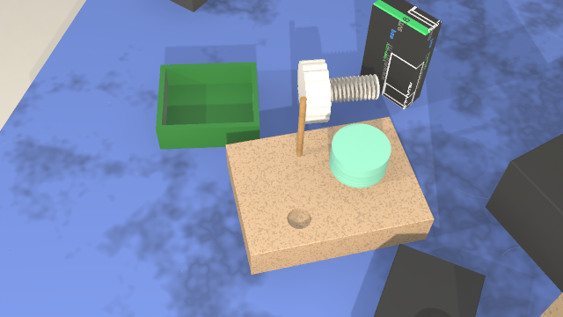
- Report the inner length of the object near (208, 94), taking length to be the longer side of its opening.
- about 6.7 centimetres
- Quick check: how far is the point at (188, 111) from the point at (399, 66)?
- about 16.6 centimetres
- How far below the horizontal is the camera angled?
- about 54 deg
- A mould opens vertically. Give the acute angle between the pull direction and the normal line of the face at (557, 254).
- about 90 deg
